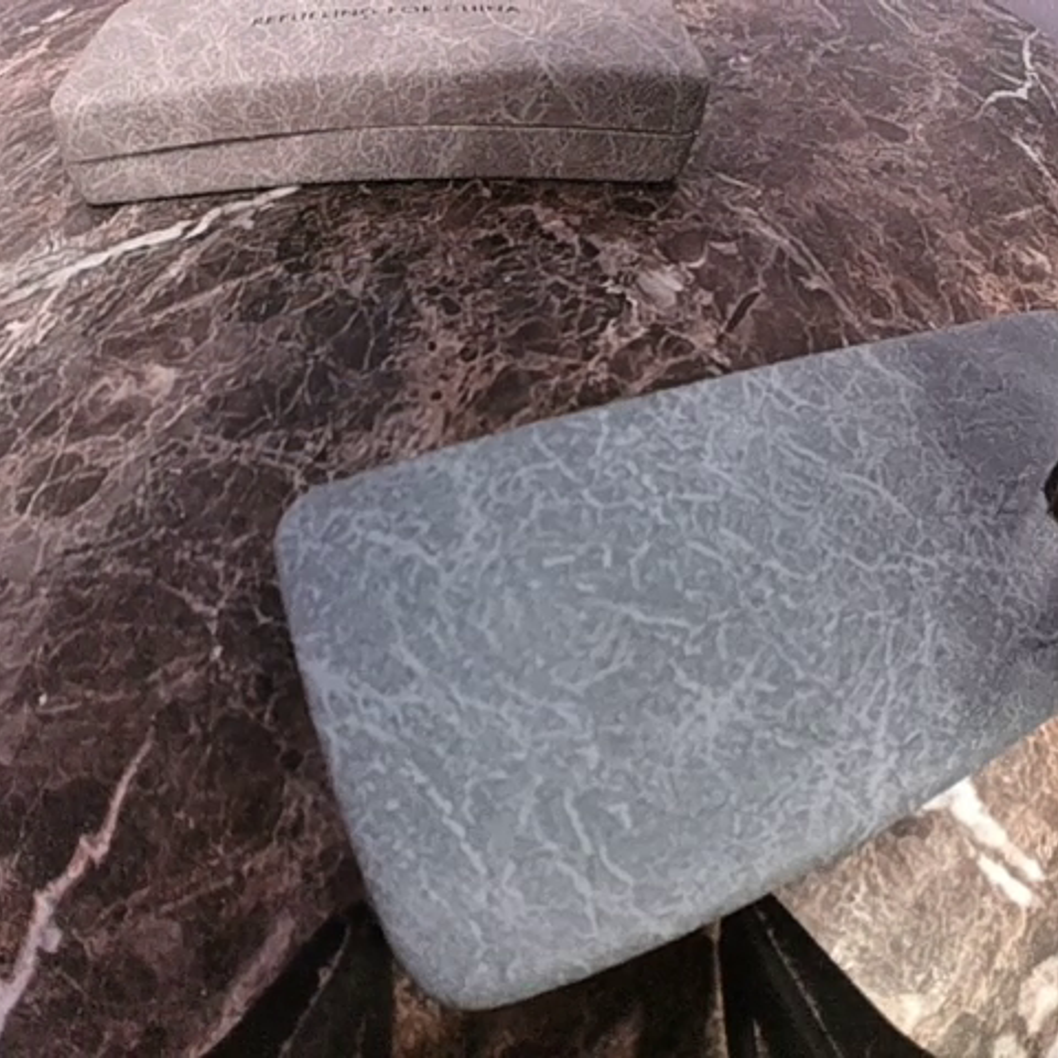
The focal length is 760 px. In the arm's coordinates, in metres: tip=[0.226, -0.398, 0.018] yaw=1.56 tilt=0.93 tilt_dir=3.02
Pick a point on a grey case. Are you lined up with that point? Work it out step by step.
Grey case: pixel (195, 98)
Going straight down, the gripper lands at: (559, 932)
Error right in the picture ≈ -0.081 m
Error up in the picture ≈ 0.154 m
Picture right, in the arm's axes = (cos(yaw), sin(yaw)) = (cos(1.56), sin(1.56)) = (0.011, 1.000)
Picture up, in the arm's axes = (-sin(yaw), cos(yaw)) = (-1.000, 0.011)
Move = error right · picture right + error up · picture up = -0.081 · (0.011, 1.000) + 0.154 · (-1.000, 0.011) = (-0.155, -0.079) m
Target = tip + move = (0.226, -0.398) + (-0.155, -0.079) = (0.071, -0.477) m
Length of the move = √((-0.155)² + (-0.079)²) = 0.174 m
Lined up (within 0.02 m)? 0.174 ≥ 0.02, so no
